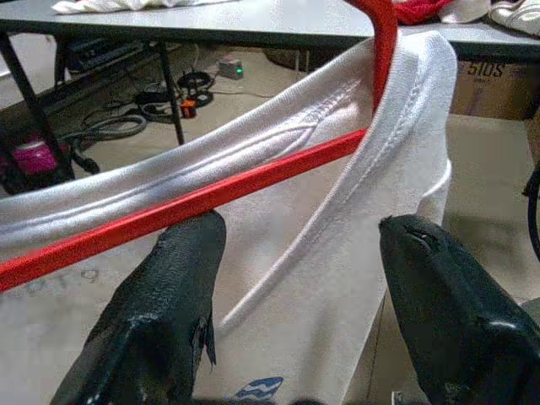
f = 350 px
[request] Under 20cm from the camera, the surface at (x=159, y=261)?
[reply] Yep
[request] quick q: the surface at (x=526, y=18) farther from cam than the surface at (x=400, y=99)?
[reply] Yep
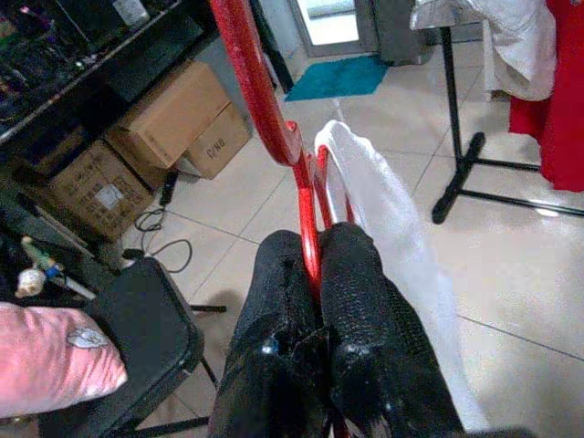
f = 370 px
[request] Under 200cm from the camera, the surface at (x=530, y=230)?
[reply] Yep
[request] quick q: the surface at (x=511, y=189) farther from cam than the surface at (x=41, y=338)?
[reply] Yep
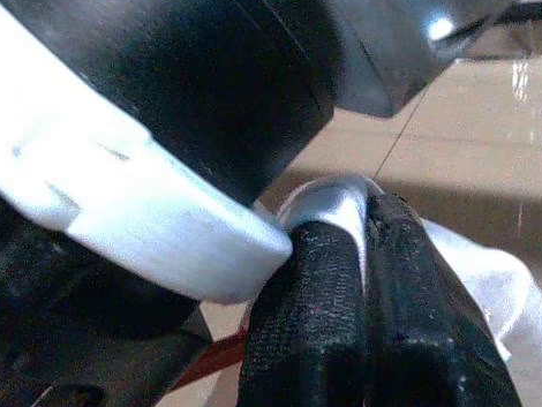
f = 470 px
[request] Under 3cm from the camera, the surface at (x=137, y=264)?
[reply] Nope
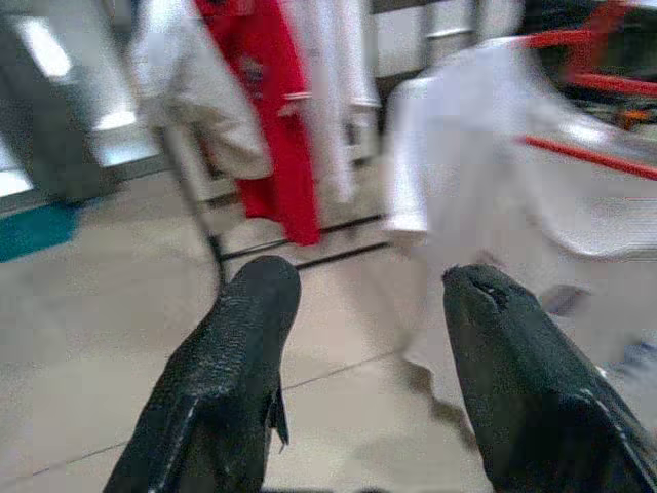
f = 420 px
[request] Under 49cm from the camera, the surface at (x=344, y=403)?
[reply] Nope
